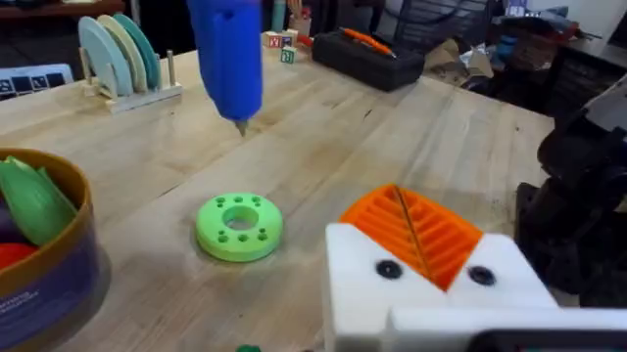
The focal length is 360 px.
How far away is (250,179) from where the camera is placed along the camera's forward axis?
0.458 m

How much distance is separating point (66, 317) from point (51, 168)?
0.115m

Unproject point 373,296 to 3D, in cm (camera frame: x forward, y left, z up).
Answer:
(10.4, -1.8, -3.4)

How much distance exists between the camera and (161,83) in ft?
1.908

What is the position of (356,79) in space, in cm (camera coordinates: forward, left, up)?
(82.4, -10.5, 23.2)

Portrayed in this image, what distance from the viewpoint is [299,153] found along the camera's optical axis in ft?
1.734

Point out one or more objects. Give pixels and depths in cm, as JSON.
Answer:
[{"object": "tabletop", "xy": [411, 147], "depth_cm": 60.5}]

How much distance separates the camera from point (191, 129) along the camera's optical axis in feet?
1.740

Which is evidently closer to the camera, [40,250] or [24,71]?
[40,250]

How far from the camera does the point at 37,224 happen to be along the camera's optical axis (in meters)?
0.251

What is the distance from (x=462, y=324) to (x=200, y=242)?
0.997ft

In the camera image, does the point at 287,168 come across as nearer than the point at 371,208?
No

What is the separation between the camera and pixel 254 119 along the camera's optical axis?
58.8cm

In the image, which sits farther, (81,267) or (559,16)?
(559,16)

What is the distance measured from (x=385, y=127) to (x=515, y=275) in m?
0.557

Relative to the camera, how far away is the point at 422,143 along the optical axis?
2.056 ft

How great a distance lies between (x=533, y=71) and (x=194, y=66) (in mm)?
1705

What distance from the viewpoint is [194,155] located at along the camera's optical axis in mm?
479
